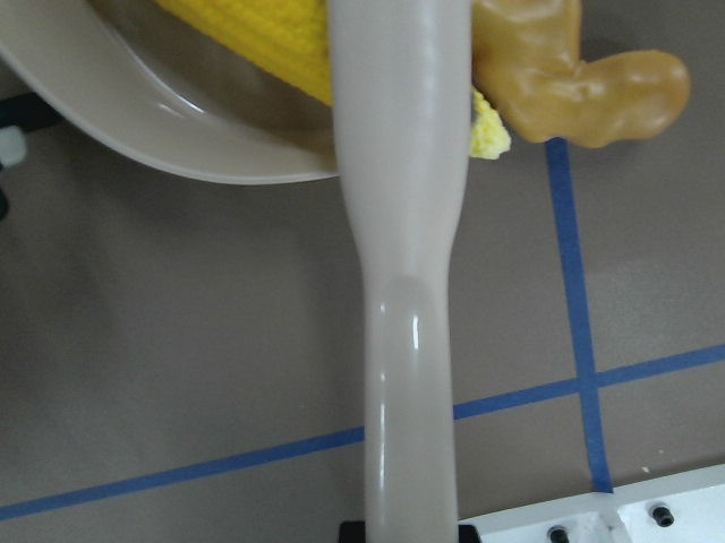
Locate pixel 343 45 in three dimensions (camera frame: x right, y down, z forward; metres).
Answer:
(-0.005, -0.060, 0.139)

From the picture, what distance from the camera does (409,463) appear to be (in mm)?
131

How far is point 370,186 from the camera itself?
136 millimetres

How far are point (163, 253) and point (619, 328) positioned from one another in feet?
0.829

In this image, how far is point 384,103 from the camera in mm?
134

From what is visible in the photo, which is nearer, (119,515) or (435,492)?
(435,492)

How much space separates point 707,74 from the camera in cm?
24.3

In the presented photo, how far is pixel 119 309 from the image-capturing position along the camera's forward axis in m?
0.291

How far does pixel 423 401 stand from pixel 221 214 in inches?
6.91

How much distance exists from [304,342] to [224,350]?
0.046 m

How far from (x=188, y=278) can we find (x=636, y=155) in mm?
238

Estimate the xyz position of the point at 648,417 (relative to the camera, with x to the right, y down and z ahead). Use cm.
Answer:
(17.1, 8.9, 31.4)

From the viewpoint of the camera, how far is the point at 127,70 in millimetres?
231

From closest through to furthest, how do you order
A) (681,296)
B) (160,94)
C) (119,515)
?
(160,94) → (681,296) → (119,515)

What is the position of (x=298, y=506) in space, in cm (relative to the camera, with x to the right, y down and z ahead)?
(-4.3, 15.5, 34.3)

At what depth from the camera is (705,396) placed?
308 millimetres

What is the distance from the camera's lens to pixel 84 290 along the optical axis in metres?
0.286

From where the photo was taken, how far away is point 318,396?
31.2cm

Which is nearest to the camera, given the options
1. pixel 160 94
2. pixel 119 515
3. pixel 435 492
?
pixel 435 492

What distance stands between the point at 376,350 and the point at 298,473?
0.755ft

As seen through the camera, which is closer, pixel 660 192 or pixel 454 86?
pixel 454 86

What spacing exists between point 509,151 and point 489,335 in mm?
103

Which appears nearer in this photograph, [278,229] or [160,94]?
[160,94]
